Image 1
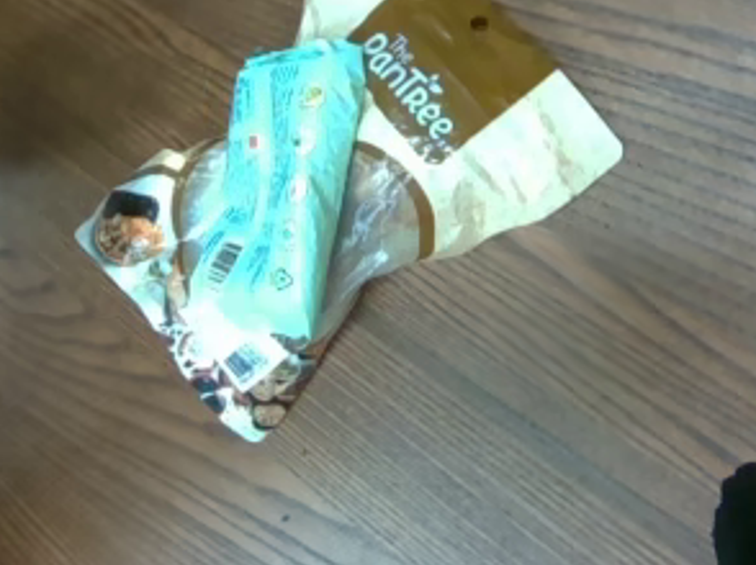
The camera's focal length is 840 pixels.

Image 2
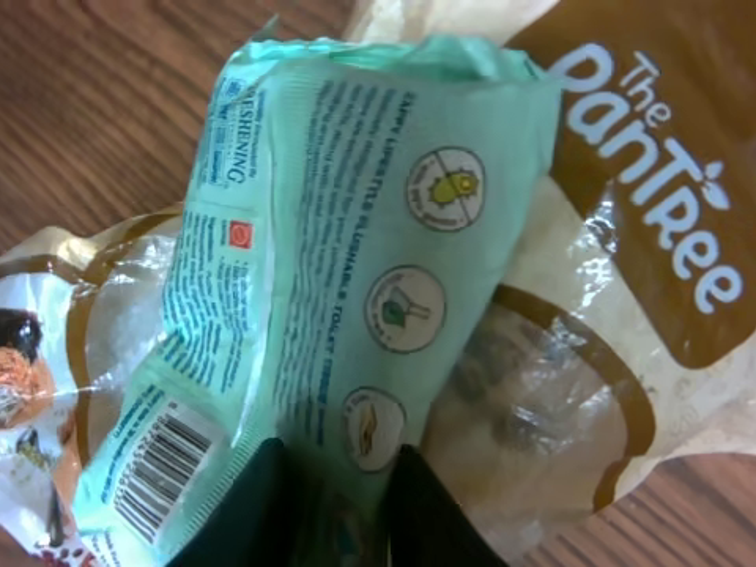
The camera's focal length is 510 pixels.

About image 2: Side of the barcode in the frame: left.
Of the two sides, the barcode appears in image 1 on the left.
